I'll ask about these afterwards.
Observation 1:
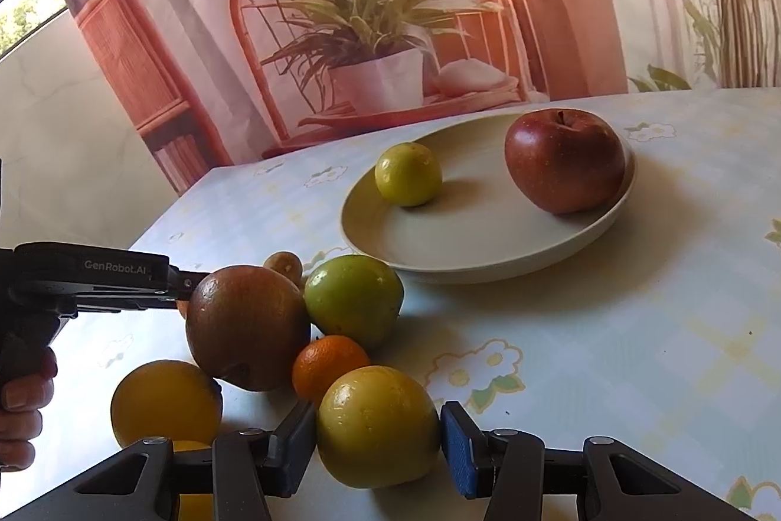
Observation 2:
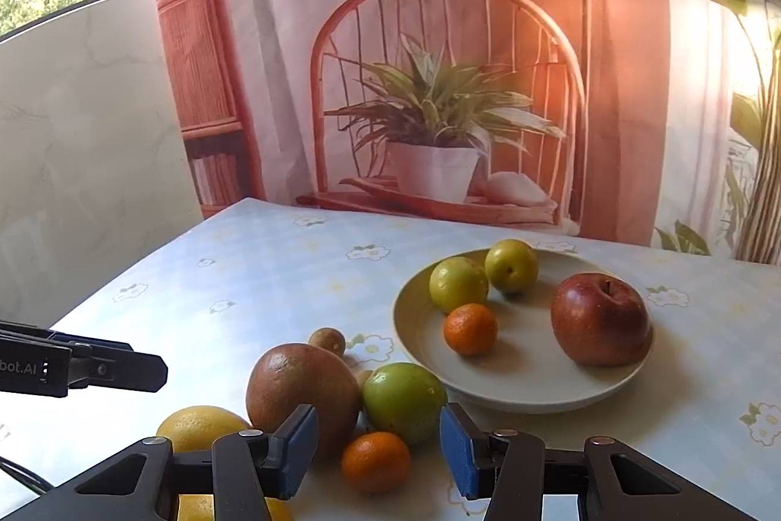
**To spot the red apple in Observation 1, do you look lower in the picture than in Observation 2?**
no

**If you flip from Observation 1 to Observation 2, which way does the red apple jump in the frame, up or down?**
down

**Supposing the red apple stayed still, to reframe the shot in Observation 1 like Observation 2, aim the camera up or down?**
up

